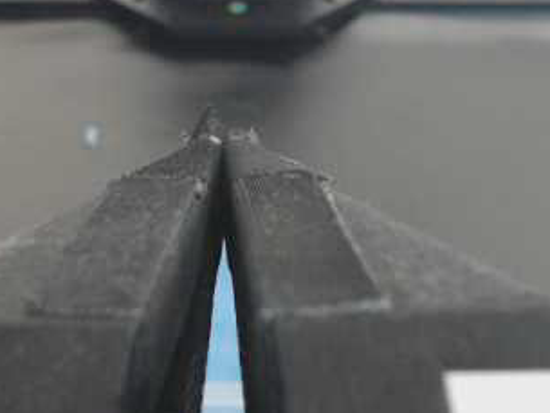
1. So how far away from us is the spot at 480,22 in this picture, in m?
0.817
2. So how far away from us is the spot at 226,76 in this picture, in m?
0.741
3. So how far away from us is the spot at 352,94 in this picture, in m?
0.724
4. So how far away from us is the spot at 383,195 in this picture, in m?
0.630
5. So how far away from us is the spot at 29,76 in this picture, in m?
0.735
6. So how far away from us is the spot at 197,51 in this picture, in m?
0.769
